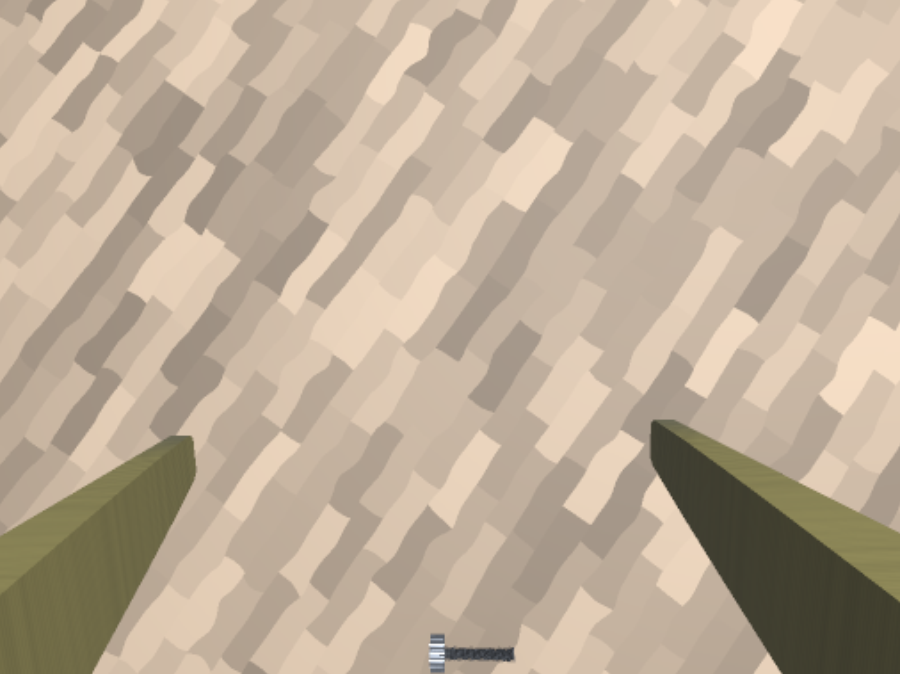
Would you say the bolt at [463, 653] is less than 4.8 centimeters from the gripper's fingertips?
Options: No | Yes
No

Would you say the spot at [794, 196] is less than 27 centimeters from the gripper's fingertips?
Options: Yes | No
Yes

Would you say the spot at [582, 82] is less than 6 centimeters from the gripper's fingertips?
Options: Yes | No
No

